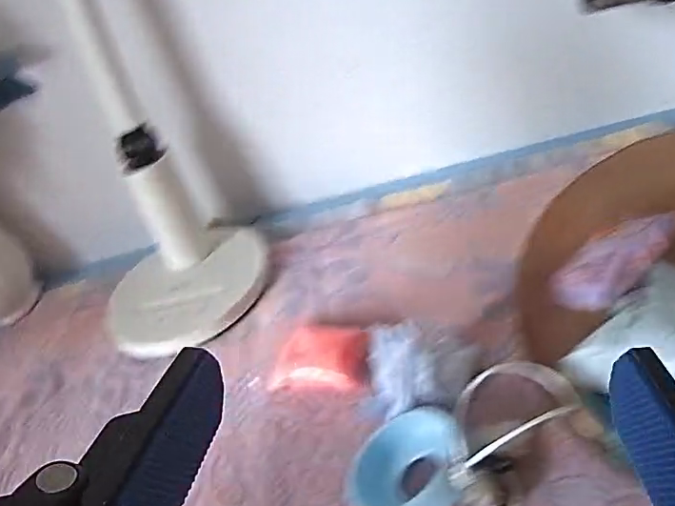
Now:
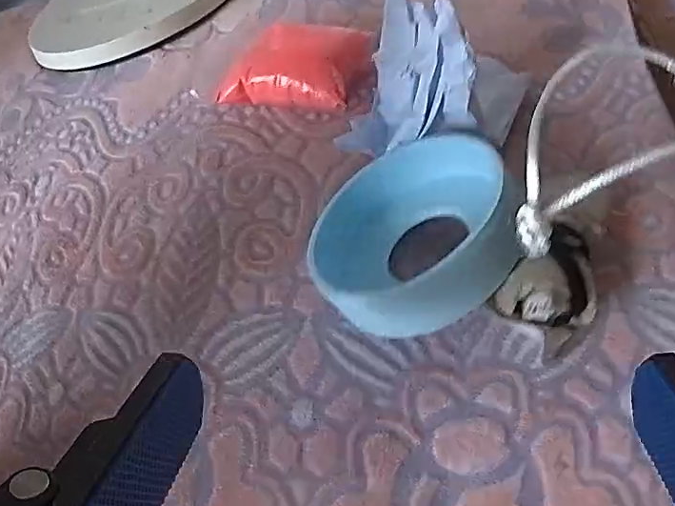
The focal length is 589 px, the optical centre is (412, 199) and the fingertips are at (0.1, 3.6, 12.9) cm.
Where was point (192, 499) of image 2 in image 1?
out of view
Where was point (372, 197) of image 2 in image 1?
[383, 450]
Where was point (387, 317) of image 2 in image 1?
out of view
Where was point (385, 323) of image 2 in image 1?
out of view
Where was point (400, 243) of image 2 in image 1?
[404, 474]
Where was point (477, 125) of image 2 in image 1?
[443, 395]
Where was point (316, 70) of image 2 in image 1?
[335, 363]
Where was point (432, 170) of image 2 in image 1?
[416, 430]
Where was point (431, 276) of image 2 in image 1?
[423, 493]
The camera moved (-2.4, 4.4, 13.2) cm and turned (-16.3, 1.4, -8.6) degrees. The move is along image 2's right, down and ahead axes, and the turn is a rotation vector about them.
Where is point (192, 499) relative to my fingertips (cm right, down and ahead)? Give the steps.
In image 1: out of view, so can't triangulate
Depth ≈ 15.6 cm
Right of the camera ≈ -6.8 cm
Down from the camera ≈ 9.3 cm
From the fingertips = (right, down, depth) − fingertips = (-6.8, 9.3, 15.6) − (0.1, 3.6, 12.9) = (-6.9, 5.7, 2.7) cm
Between the fingers? no
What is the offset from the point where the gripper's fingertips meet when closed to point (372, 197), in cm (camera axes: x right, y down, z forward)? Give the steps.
In image 1: (383, 450)
Lens distortion: too large to triangulate
Depth ≈ 20.1 cm
Right of the camera = (x − centre x) × depth ÷ focal length = (372 − 412) × 20.1 ÷ 589 = -1.4 cm
Down from the camera = (y − centre y) × depth ÷ focal length = (197 − 199) × 20.1 ÷ 589 = -0.1 cm
From the fingertips = (right, down, depth) − fingertips = (-1.4, -0.1, 20.1) − (0.1, 3.6, 12.9) = (-1.5, -3.7, 7.2) cm
Between the fingers? no
